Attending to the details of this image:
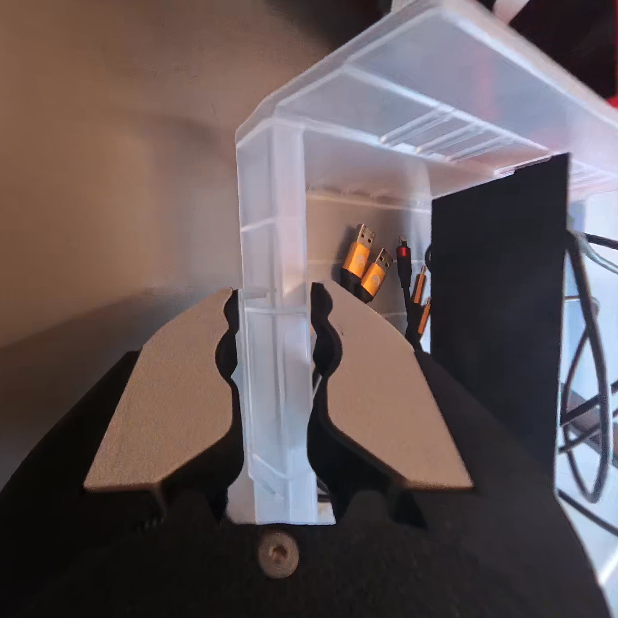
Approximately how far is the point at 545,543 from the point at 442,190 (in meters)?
0.20

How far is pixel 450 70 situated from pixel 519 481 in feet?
0.35

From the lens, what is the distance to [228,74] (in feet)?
0.52

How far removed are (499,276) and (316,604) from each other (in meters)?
0.20

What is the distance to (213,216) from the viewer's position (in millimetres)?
157

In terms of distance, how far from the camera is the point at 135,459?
0.207ft

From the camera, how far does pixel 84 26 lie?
0.400 feet

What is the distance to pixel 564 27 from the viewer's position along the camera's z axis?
0.23 m

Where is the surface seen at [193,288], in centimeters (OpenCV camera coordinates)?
(-5.4, -0.9, 15.2)

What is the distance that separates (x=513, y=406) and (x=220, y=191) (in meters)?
0.19

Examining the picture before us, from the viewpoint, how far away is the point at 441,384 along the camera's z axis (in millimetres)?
87

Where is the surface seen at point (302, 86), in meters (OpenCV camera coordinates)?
(-0.003, -0.070, 0.109)

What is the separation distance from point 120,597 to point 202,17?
0.20 m

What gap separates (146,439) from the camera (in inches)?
2.63

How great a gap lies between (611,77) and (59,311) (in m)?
0.32

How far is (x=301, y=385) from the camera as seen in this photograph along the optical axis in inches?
5.08

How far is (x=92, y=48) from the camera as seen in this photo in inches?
4.87

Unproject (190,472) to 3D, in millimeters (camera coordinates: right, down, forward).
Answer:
(-23, 31, 63)
